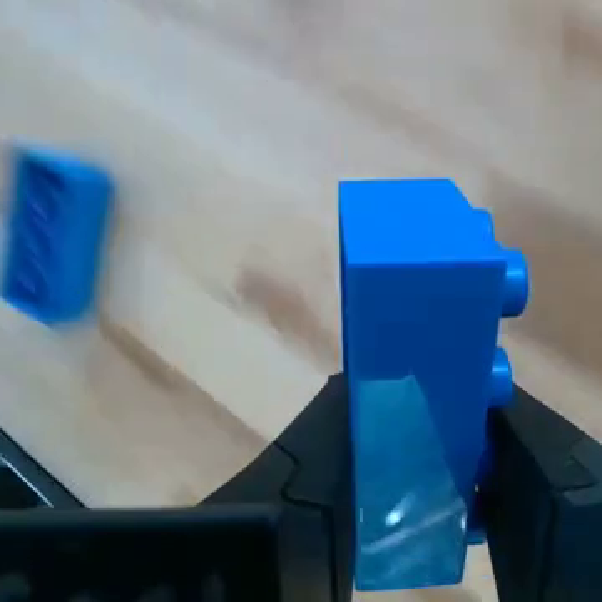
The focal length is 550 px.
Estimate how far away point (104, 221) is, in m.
0.23
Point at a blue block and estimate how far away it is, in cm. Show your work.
Pixel: (410, 362)
Endpoints: (348, 386), (497, 382)
Apparent span = sqrt((497 - 348)^2 + (386 - 382)^2) = 149 px
Physical span ≈ 2.2 cm
Distance from the camera = focal length * physical span / apparent span = 550 * 2.2 / 149 = 8.1 cm
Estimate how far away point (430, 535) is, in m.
0.09
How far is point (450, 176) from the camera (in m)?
0.17
